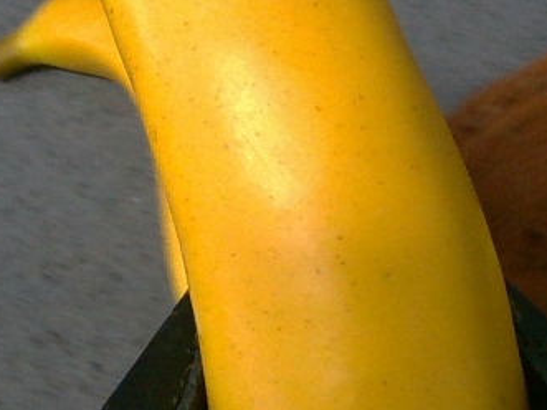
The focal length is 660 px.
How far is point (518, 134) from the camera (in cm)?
19.8
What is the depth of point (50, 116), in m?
0.295
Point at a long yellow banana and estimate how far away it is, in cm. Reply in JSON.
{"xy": [364, 384], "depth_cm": 6.6}
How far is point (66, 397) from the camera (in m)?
0.233
